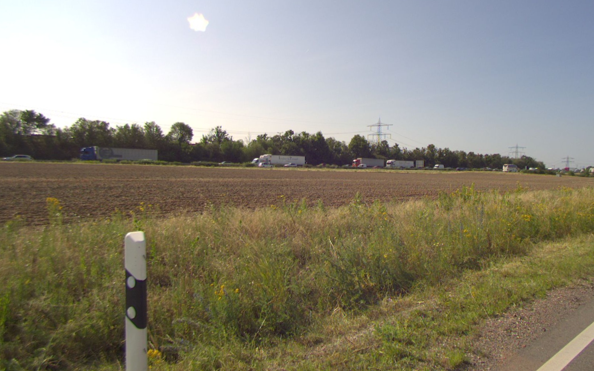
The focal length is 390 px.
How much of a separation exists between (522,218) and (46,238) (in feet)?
31.6

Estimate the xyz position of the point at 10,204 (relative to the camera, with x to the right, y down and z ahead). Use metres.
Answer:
(-7.06, 0.44, 10.07)

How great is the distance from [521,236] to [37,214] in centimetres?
1057

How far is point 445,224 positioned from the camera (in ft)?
24.5

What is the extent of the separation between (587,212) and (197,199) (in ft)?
38.3

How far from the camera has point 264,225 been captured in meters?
6.43

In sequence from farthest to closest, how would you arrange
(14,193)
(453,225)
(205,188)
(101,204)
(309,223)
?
(205,188) > (14,193) > (101,204) > (453,225) > (309,223)

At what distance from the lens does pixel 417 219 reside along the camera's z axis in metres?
7.43

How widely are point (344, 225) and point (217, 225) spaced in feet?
7.24

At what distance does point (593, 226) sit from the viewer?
10725mm

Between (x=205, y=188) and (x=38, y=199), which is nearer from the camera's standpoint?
(x=38, y=199)

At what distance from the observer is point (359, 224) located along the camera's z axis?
23.9ft

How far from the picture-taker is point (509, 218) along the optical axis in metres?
8.84

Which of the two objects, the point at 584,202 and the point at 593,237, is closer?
the point at 593,237

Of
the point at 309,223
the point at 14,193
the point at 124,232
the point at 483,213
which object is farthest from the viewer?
the point at 14,193

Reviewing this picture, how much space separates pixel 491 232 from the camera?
7.42 meters

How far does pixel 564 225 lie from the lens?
33.7ft

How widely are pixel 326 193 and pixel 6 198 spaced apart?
1023 cm

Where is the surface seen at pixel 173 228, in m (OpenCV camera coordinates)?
(-1.85, 0.61, 6.01)

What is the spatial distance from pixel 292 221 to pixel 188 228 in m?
1.89

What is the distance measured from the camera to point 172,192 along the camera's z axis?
556 inches

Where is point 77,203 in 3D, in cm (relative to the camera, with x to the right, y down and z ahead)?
(-573, 43, 1055)

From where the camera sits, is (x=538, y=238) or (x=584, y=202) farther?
(x=584, y=202)
